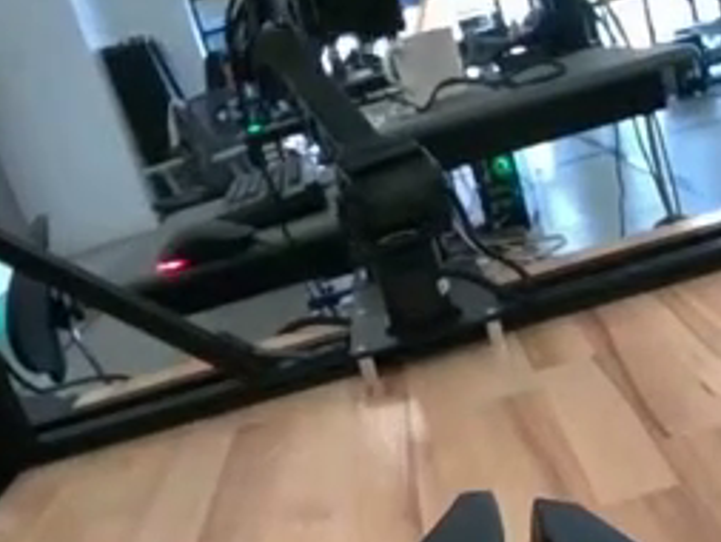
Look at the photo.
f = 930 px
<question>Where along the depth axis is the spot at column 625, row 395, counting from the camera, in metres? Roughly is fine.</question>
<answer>0.57 metres</answer>
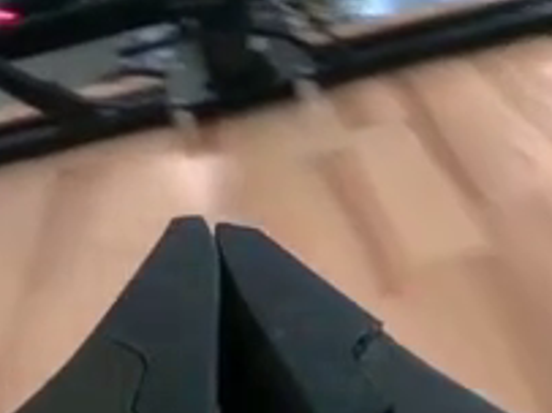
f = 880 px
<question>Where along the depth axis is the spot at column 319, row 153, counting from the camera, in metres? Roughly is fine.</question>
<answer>0.64 metres</answer>
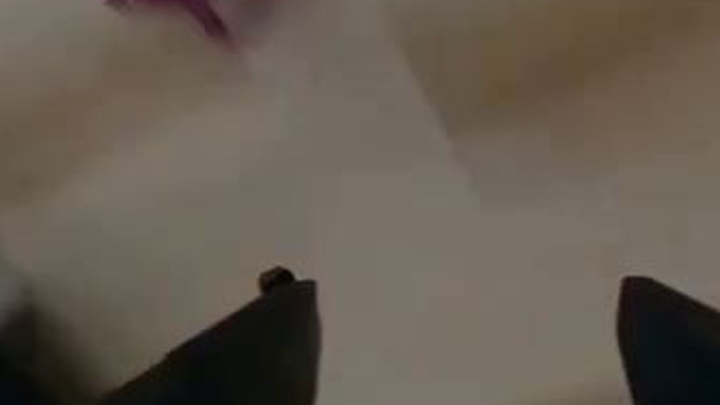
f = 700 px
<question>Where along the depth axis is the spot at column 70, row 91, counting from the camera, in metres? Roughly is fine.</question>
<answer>0.15 metres</answer>
